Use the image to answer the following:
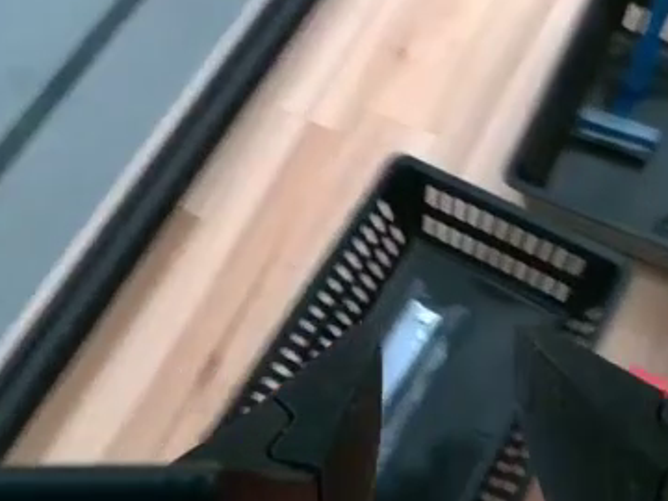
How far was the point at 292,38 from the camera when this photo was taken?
37.1cm

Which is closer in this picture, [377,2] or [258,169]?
[258,169]

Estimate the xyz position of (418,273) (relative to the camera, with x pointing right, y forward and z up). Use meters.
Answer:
(0.042, 0.296, -0.011)

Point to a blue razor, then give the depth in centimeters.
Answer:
[642, 47], 28.5 centimeters

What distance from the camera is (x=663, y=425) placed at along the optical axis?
63mm

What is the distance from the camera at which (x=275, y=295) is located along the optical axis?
312 millimetres

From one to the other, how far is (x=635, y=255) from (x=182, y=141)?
9.55 inches

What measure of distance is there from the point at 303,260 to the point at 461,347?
0.307 feet

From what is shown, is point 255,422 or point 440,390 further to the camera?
point 440,390

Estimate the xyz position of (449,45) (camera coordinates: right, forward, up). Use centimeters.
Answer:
(6.9, 35.0, 12.2)

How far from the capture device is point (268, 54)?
363mm

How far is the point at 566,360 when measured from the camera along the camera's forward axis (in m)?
0.08

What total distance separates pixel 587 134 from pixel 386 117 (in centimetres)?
11.0

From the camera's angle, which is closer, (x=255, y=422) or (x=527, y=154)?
(x=255, y=422)

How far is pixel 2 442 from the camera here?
303mm

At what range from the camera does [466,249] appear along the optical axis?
28.6 cm

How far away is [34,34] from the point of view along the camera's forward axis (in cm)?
144.6

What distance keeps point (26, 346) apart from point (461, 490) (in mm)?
218
